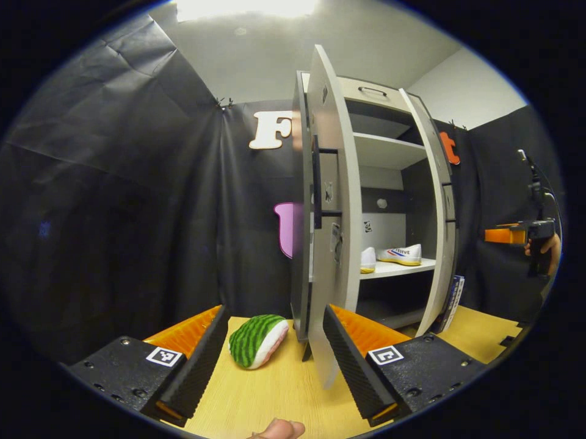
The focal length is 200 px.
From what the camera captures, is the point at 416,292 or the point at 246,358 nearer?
the point at 246,358

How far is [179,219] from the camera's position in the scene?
0.628 meters

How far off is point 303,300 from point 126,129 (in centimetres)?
68.6

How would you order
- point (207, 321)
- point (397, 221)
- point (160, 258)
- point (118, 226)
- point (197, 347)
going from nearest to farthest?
1. point (197, 347)
2. point (207, 321)
3. point (118, 226)
4. point (160, 258)
5. point (397, 221)

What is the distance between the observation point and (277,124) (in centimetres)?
93.8

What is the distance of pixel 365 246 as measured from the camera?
0.749 metres

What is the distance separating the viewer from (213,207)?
2.851 feet

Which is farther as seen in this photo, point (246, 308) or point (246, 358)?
point (246, 308)

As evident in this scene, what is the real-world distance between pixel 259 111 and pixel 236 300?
1190 millimetres

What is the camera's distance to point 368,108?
1.871ft

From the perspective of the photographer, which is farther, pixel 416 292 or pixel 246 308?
pixel 246 308

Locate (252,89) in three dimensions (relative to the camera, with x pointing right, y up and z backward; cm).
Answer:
(-23.3, 95.0, -96.4)

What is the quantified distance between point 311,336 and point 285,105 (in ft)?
3.968

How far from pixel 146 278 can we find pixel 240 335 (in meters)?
0.337

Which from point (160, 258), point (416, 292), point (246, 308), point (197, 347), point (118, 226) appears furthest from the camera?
point (246, 308)

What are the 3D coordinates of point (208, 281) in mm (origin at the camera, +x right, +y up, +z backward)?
(-379, -320, -783)

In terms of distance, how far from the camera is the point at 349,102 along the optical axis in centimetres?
54.6

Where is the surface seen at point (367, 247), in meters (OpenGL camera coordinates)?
(0.304, -0.126, -0.749)

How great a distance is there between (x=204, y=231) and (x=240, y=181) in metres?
0.333

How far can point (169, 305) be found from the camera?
0.514 meters

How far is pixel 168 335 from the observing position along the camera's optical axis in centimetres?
7.6

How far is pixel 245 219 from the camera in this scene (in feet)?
3.013

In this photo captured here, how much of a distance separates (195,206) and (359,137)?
27.56 inches
